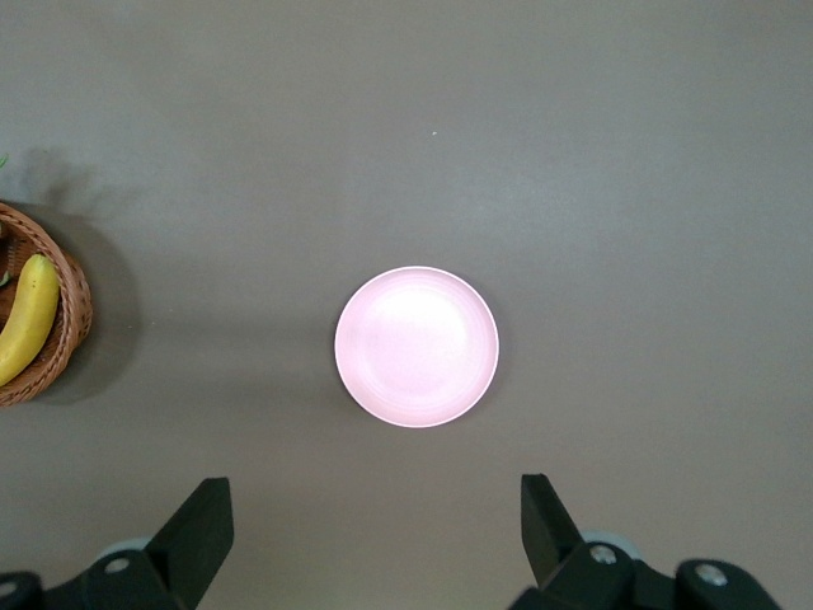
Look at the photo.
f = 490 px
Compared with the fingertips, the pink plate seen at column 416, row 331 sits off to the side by 2.3 centimetres to the right.
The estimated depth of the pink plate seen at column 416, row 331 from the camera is 60.2 centimetres.
